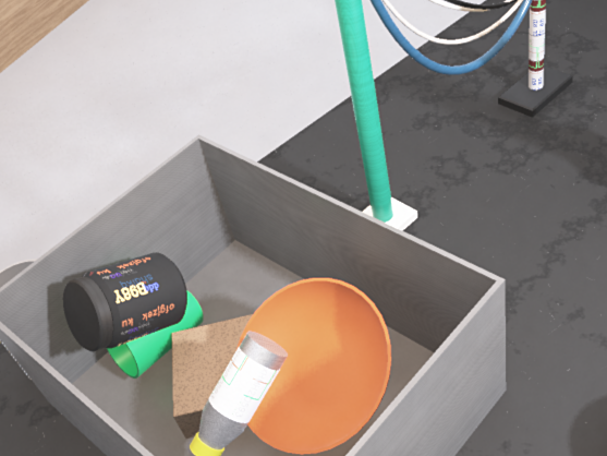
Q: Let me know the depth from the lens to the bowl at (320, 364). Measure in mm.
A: About 759 millimetres
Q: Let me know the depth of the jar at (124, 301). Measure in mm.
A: About 751 millimetres
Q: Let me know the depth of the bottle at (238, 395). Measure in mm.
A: About 698 millimetres
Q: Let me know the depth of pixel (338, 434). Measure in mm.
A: About 707 millimetres
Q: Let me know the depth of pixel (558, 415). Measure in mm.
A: About 744 millimetres
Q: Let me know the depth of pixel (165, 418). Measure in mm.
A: About 824 millimetres
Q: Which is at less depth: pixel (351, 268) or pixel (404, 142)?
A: Pixel (351, 268)
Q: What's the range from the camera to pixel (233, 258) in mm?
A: About 975 millimetres
